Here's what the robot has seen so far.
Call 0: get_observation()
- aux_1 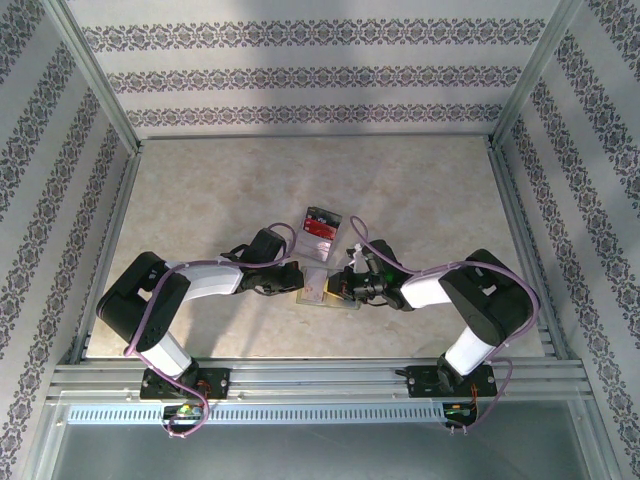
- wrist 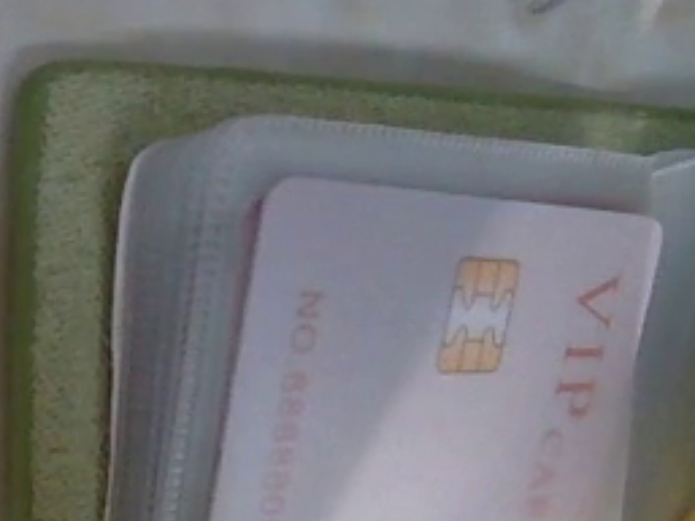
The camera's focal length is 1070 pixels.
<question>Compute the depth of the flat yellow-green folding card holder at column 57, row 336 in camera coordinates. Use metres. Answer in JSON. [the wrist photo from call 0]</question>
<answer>{"value_m": 0.083}</answer>
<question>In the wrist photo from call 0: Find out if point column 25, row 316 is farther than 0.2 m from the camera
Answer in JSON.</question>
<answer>{"value": false}</answer>
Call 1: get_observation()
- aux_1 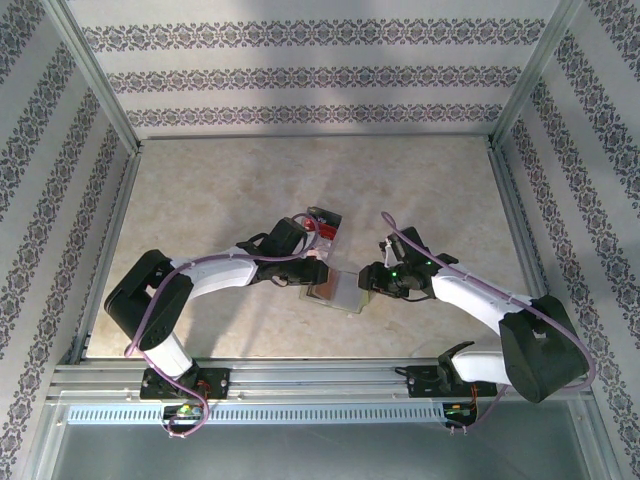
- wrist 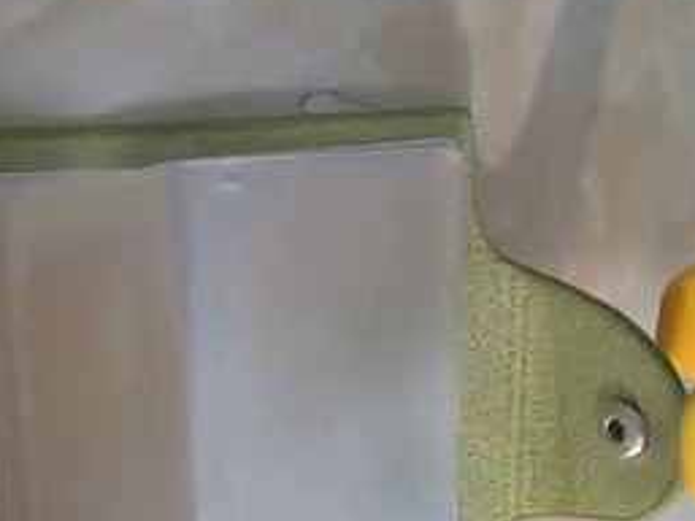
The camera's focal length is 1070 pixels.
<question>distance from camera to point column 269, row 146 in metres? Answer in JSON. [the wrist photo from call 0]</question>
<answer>{"value_m": 0.087}</answer>
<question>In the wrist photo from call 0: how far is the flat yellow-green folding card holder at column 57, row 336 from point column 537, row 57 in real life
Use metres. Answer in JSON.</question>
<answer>{"value_m": 0.068}</answer>
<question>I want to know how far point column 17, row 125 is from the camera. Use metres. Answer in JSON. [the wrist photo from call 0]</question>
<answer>{"value_m": 0.080}</answer>
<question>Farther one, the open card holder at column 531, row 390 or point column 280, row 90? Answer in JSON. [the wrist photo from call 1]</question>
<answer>{"value": "open card holder at column 531, row 390"}</answer>
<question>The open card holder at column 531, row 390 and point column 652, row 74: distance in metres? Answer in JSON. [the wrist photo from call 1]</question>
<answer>{"value_m": 0.084}</answer>
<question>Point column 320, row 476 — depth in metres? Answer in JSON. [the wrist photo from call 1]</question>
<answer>{"value_m": 0.158}</answer>
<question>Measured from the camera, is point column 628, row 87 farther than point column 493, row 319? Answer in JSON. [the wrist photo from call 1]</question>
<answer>{"value": true}</answer>
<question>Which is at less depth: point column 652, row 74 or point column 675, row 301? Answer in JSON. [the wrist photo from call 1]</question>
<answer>{"value": "point column 675, row 301"}</answer>
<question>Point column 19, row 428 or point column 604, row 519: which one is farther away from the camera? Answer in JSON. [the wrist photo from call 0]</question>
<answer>{"value": "point column 604, row 519"}</answer>
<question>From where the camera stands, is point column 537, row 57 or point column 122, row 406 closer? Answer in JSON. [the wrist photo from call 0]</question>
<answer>{"value": "point column 122, row 406"}</answer>
